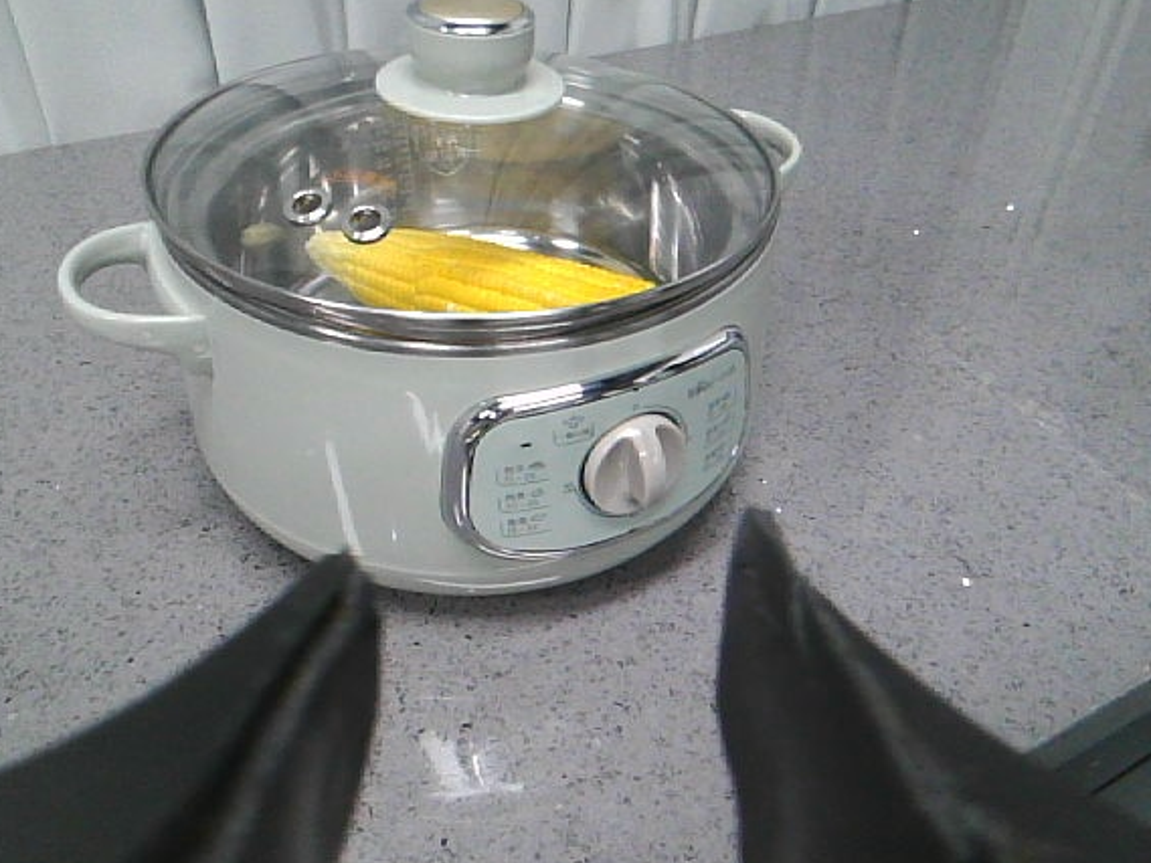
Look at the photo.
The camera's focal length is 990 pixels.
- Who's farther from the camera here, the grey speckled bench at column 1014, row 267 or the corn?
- Probably the grey speckled bench.
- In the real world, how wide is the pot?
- Around 9.6 inches across.
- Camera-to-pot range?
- About 11.8 inches.
